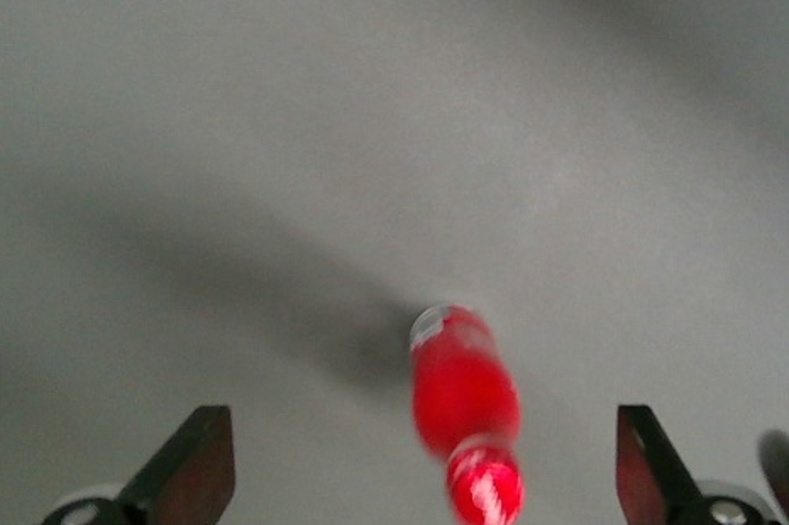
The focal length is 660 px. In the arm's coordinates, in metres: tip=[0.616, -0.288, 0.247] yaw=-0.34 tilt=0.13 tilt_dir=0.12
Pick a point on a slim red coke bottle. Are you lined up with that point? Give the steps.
Slim red coke bottle: at (468, 412)
Spot straight below the gripper: (398, 250)
Gap right in the picture ≈ 0.025 m
Gap up in the picture ≈ -0.045 m
Picture right, in the arm's axes = (cos(yaw), sin(yaw)) = (cos(-0.34), sin(-0.34)) = (0.943, -0.333)
Picture up, in the arm's axes = (-sin(yaw), cos(yaw)) = (0.333, 0.943)
Move = gap right * picture right + gap up * picture up = 0.025 * (0.943, -0.333) + (-0.045) * (0.333, 0.943) = (0.009, -0.051) m
Target = tip + move = (0.616, -0.288) + (0.009, -0.051) = (0.625, -0.339) m
Distance to move = sqrt(0.009^2 + (-0.051)^2) = 0.052 m
Lined up (within 0.02 m)? 0.052 >= 0.02, so no
